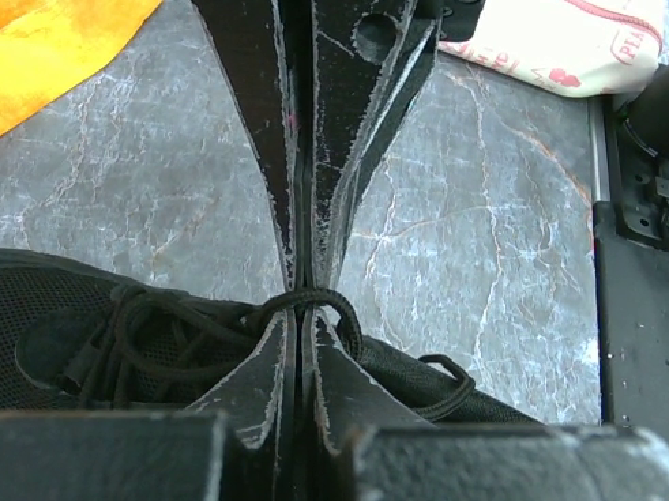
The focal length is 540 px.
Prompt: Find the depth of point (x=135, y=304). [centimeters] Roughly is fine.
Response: 17 cm

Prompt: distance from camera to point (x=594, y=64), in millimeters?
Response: 407 mm

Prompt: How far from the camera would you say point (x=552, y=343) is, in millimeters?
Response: 311 mm

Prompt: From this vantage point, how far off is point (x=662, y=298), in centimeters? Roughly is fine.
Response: 35 cm

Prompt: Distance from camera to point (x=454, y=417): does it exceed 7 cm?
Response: Yes

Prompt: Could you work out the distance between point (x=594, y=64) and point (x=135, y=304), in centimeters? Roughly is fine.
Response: 38 cm

